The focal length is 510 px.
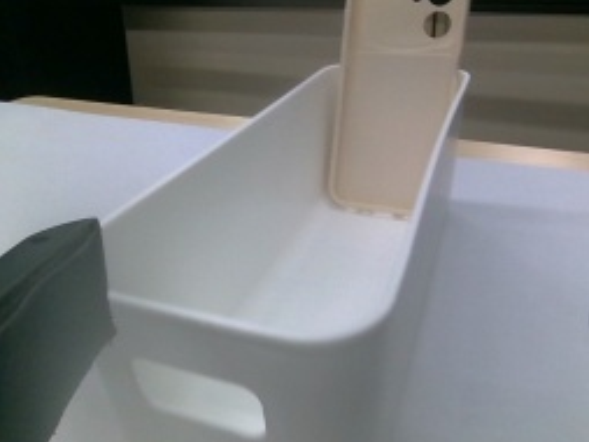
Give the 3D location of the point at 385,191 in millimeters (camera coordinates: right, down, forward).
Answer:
(64, -21, 355)

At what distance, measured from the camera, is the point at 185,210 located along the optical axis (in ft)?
0.667

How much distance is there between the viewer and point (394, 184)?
1.156 ft

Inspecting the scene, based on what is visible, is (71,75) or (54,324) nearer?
(54,324)

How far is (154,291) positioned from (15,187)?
0.297m

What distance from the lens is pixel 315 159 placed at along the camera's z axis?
1.116 ft

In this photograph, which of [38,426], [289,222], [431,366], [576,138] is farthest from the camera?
[576,138]

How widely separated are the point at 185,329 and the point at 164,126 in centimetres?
43.9

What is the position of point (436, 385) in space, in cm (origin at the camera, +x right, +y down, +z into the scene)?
(6.4, 7.4, 22.9)

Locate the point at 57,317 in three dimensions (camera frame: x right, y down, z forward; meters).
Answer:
(-0.035, 0.014, 0.076)

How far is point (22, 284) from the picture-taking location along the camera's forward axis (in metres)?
0.069

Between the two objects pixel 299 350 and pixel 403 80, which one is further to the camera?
pixel 403 80

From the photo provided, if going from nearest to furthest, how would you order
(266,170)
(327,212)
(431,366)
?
(431,366) < (266,170) < (327,212)

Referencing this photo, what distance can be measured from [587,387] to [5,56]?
1.750m

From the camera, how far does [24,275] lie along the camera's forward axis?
7.1 centimetres

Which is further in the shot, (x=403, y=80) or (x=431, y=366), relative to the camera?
(x=403, y=80)

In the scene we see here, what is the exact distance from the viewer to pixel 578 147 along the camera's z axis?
1.429m

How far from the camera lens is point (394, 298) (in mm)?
107

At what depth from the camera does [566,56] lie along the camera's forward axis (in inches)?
52.23

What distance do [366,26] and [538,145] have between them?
131.4 cm

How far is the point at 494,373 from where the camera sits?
233mm

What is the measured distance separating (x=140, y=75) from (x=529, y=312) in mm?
1793

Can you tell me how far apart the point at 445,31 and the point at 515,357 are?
0.206 meters
